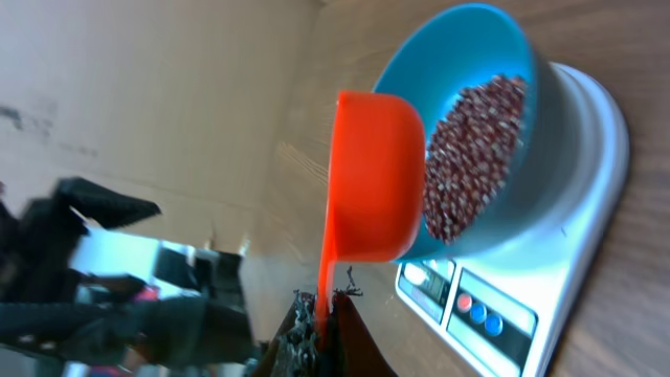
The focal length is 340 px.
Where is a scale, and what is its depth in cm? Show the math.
Location: (492, 297)
Edges: (452, 347), (623, 118)
Span in pixels = sqrt((623 - 452)**2 + (347 - 118)**2) = 286 px
Real span ~ 19.3 cm
Depth = focal length * real span / span in pixels = 340 * 19.3 / 286 = 22.9 cm
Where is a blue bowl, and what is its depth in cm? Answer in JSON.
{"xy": [468, 46], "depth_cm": 23.9}
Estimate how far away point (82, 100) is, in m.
0.782
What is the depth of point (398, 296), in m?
0.356
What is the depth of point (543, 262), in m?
0.208
